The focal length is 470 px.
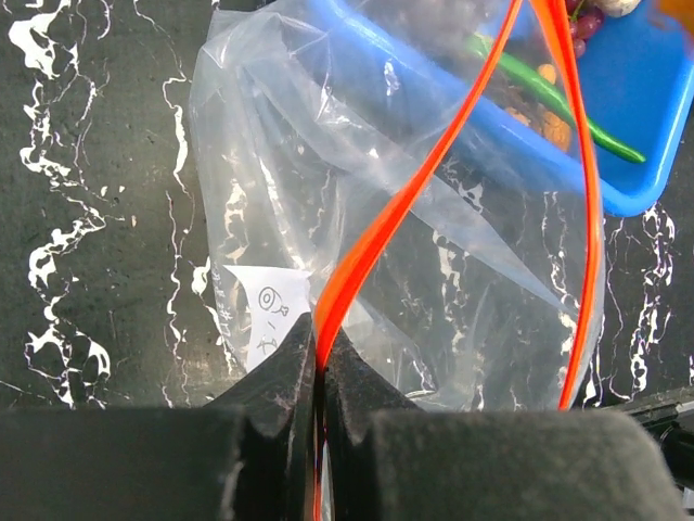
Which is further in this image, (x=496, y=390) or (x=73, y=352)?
(x=496, y=390)

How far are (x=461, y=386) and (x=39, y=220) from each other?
1.260 feet

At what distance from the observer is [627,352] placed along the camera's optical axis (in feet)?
1.751

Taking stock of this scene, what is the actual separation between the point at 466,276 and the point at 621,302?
200mm

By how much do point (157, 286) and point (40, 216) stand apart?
8.9cm

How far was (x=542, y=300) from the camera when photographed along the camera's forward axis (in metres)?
0.491

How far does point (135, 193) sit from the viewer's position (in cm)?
32.9

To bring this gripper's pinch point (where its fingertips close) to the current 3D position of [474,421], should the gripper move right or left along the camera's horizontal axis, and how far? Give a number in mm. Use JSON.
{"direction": "right", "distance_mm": 18}

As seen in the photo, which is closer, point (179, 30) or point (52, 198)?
point (52, 198)

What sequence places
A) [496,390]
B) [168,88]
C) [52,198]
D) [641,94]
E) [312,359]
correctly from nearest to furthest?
[312,359] → [52,198] → [168,88] → [641,94] → [496,390]

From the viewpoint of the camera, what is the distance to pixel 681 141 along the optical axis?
555 millimetres

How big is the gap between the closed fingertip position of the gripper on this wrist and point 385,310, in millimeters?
283

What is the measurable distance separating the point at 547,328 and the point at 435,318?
13.1cm

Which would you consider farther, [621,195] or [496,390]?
[496,390]

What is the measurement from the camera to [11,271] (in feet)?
0.986

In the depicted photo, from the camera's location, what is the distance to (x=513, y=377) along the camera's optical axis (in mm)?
479

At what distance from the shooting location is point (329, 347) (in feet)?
0.367

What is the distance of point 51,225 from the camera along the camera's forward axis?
0.309 metres

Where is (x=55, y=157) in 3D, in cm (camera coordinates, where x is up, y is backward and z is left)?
(7.0, -30.9, 19.8)

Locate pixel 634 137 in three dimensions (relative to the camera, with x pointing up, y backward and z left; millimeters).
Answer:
(97, -378, -227)

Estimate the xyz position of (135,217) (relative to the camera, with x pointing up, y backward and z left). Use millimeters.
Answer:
(31, -330, 152)

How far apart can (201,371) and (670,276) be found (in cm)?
53.3

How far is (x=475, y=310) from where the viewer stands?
0.466 metres

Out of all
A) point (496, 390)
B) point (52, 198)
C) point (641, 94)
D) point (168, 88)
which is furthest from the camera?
point (496, 390)

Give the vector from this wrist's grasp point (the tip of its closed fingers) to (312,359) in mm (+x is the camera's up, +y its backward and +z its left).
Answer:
(-2, 43, -1)

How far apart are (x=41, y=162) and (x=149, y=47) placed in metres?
0.110

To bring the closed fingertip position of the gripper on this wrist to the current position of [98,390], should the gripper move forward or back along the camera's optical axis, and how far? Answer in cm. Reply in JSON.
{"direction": "forward", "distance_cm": 17.5}
